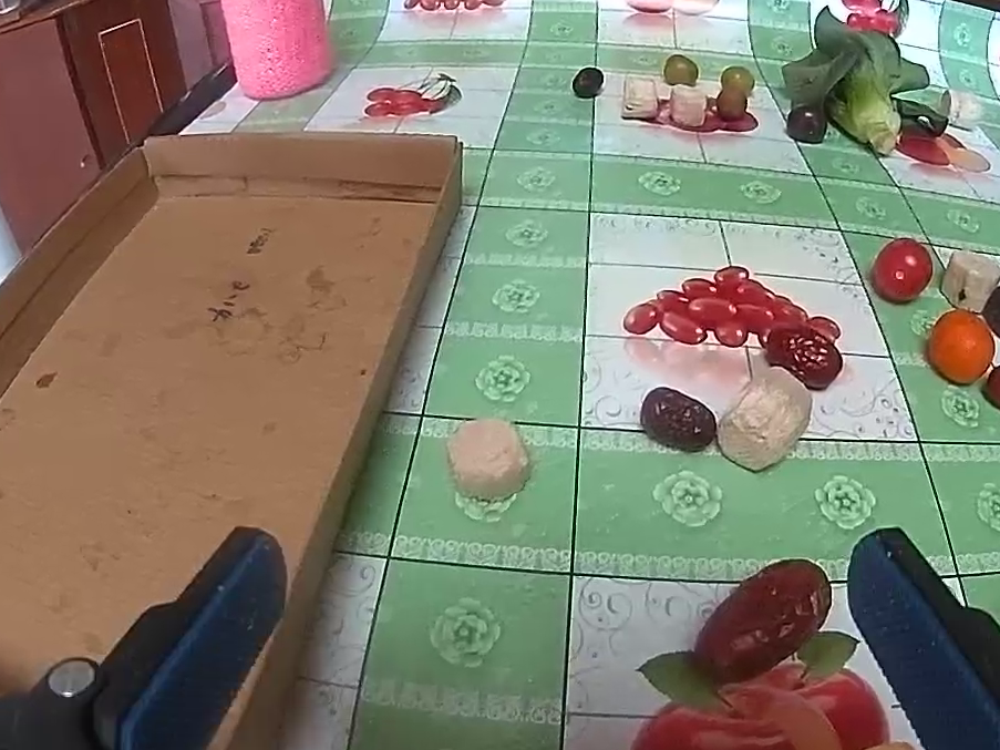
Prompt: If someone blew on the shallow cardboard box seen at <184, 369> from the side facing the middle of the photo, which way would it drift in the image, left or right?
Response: left

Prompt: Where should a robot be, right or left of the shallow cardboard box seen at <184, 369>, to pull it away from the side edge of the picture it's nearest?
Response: right

